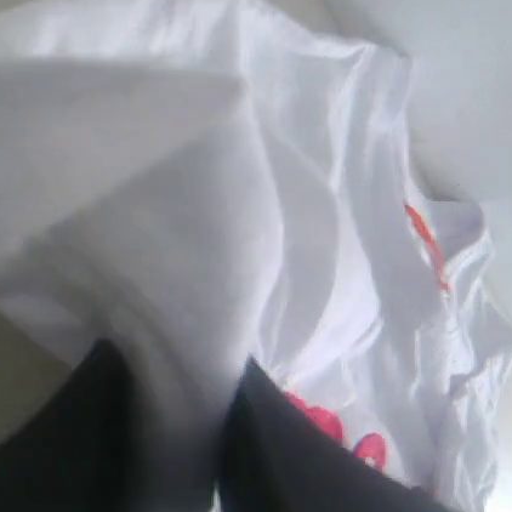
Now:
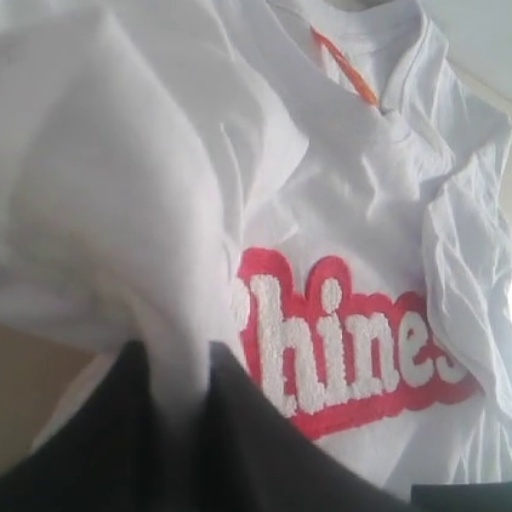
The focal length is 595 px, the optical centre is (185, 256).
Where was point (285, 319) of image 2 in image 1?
hidden
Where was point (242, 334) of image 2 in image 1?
hidden
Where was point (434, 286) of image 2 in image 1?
[444, 489]
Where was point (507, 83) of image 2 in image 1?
out of view
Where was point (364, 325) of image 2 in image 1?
out of view
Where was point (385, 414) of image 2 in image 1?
out of view
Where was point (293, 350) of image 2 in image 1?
out of view
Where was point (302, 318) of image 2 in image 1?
hidden
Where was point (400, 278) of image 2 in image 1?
[417, 471]
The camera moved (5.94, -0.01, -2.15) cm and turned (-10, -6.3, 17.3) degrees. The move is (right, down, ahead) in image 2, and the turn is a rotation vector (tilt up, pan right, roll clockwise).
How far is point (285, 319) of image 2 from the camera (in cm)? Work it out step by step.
In image 1: hidden, so can't triangulate
Estimated depth ≈ 26.7 cm
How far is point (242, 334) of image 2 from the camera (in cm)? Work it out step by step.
In image 1: hidden, so can't triangulate
Estimated depth ≈ 24.7 cm
